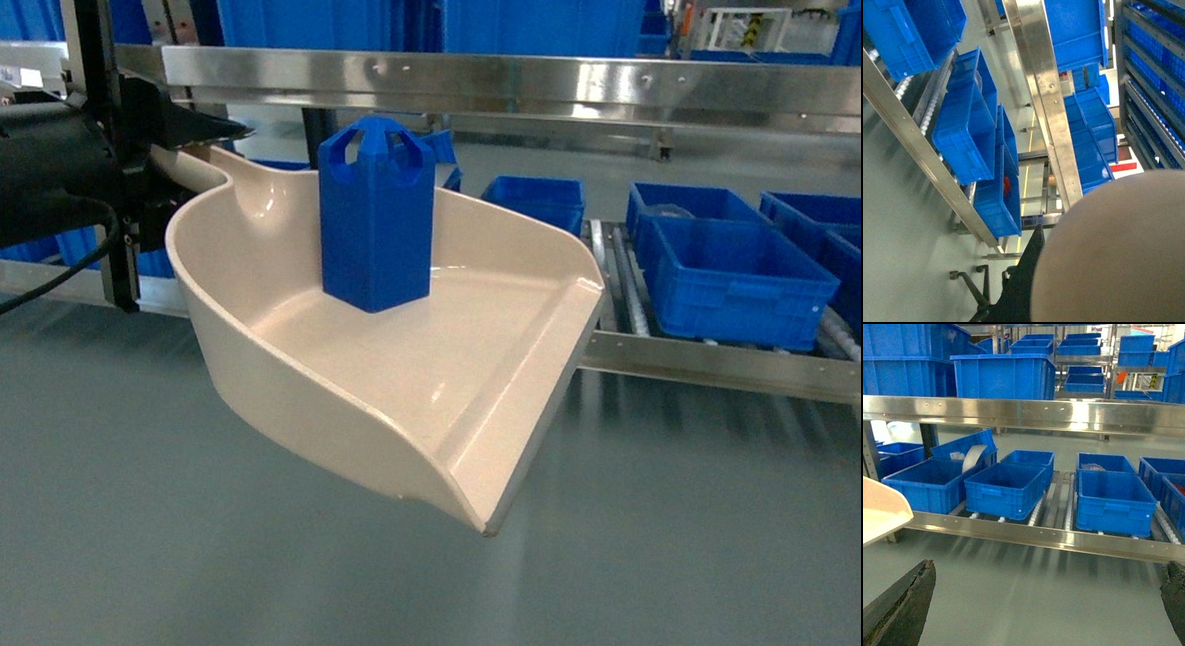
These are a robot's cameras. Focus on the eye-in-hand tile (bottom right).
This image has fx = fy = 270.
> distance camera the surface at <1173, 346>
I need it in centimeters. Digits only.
135.5
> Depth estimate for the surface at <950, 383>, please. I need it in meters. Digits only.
1.184
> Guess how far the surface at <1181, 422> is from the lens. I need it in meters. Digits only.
0.891
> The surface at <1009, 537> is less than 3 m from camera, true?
yes
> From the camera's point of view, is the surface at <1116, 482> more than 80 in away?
no
